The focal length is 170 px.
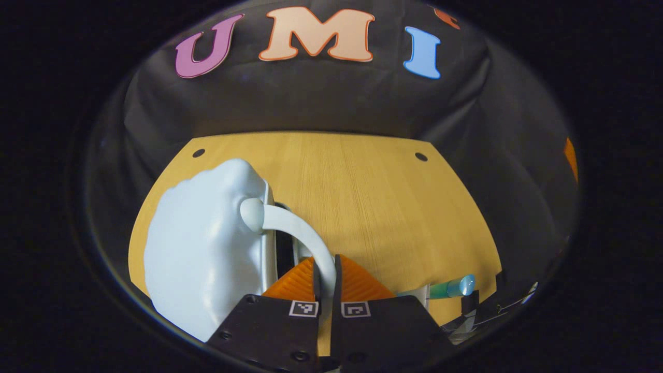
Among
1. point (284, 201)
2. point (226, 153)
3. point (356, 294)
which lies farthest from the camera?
point (226, 153)

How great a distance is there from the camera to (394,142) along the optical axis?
23.48 inches

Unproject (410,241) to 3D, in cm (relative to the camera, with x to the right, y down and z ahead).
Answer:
(17.9, 13.0, 32.6)

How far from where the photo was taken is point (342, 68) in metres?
0.364

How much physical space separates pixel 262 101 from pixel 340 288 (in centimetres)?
57.7

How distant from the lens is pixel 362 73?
38.0 centimetres

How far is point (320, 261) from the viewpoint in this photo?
0.117 m

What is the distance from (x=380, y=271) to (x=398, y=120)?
56.8cm

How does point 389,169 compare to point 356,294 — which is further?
point 389,169

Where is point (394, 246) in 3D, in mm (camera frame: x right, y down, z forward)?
(134, 135, 316)

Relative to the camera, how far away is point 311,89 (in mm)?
424

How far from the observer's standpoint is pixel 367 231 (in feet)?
1.104

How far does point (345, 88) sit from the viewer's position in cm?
42.8

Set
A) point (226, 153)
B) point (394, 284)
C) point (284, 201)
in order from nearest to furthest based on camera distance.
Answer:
point (394, 284)
point (284, 201)
point (226, 153)

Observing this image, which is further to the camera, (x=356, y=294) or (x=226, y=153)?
(x=226, y=153)

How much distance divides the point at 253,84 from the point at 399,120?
533 mm

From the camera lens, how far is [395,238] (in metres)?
0.329

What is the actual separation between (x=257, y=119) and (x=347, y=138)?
33.5 cm

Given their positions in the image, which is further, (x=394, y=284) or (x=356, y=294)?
(x=394, y=284)

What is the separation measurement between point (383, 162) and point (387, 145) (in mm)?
123

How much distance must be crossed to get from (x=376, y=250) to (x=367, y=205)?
0.405 ft

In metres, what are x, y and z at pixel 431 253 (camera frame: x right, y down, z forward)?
(0.233, 0.166, 0.309)

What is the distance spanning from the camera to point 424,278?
26.6 centimetres
